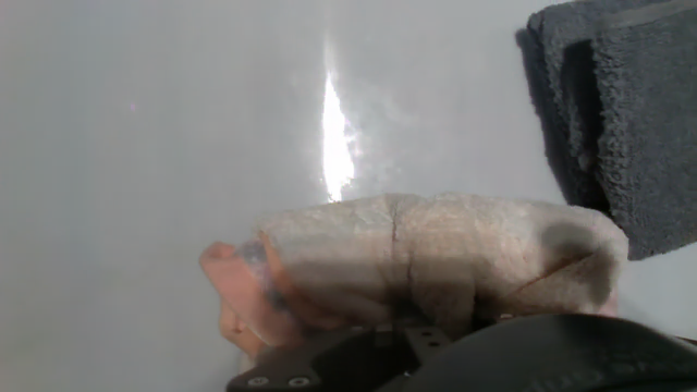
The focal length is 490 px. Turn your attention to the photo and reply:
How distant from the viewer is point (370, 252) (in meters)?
0.16

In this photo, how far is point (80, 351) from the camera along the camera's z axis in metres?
0.23

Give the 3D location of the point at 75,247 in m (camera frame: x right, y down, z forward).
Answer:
(-0.130, 0.023, 0.231)

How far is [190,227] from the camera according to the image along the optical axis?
23.4 centimetres

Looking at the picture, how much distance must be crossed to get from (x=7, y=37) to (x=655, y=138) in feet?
0.96

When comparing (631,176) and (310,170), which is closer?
(631,176)

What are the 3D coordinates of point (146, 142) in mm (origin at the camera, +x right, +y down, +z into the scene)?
(-99, -26, 233)

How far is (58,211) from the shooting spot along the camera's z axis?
0.23m

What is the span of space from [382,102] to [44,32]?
0.535 feet

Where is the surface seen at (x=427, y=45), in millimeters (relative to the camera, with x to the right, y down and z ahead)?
(35, -75, 242)

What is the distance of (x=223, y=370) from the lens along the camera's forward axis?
0.23 meters

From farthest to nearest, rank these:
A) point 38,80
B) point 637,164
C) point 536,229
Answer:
point 38,80 > point 637,164 > point 536,229

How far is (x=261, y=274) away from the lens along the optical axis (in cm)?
16.4

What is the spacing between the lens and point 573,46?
0.21 metres

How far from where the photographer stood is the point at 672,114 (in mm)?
202

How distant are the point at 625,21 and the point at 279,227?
16.0 centimetres

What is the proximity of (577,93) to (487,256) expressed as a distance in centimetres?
10.2

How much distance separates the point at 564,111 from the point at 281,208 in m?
0.14

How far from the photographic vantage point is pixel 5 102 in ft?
0.76

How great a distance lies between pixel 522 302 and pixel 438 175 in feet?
0.32

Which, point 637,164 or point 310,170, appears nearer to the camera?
point 637,164

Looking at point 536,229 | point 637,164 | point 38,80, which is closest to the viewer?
point 536,229
